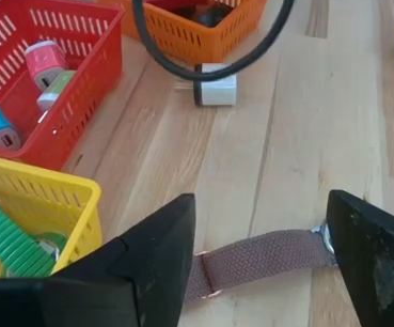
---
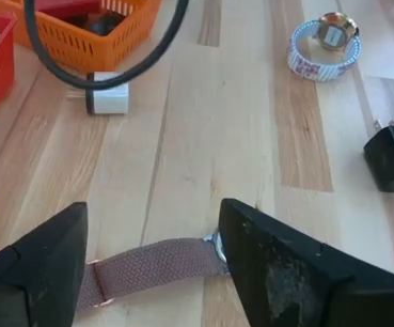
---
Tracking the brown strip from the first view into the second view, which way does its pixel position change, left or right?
left
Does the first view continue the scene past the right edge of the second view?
no
